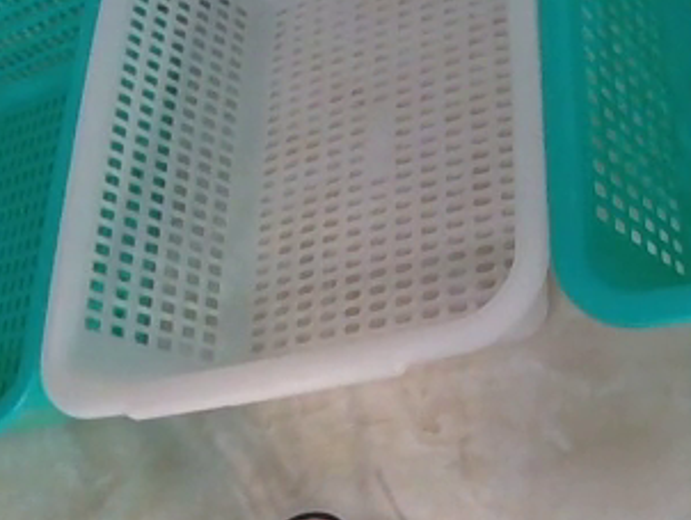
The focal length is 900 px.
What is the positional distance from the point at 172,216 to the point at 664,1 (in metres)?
0.295

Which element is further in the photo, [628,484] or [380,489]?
[380,489]

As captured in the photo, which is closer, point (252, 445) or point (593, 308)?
point (593, 308)

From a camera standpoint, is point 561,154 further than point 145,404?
No

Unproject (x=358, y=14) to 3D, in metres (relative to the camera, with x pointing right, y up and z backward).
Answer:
(0.009, 0.156, -0.578)

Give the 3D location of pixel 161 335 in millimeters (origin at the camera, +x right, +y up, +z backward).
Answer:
(-97, -41, -501)

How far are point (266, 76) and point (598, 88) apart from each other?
0.931 feet

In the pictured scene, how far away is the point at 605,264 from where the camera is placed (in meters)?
0.327

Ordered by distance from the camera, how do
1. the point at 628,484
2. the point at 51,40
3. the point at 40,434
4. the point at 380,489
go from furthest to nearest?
the point at 51,40
the point at 40,434
the point at 380,489
the point at 628,484

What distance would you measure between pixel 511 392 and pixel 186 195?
0.747 ft

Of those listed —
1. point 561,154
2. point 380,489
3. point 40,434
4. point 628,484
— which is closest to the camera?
point 561,154

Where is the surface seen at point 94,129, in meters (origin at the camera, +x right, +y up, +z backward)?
(-0.134, 0.071, -0.514)

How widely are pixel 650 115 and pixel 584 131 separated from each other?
0.250ft

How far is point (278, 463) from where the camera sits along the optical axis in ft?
1.614

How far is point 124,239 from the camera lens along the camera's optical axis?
1.660 feet

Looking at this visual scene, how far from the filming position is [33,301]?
482 mm

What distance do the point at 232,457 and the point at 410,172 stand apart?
0.186m

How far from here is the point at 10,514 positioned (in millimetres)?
591

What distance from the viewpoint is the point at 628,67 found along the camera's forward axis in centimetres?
39.9

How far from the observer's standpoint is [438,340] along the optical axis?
1.116ft

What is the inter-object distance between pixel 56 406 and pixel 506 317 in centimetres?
25.6

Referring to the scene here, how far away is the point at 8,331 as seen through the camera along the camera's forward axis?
653 millimetres

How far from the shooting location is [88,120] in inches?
20.27
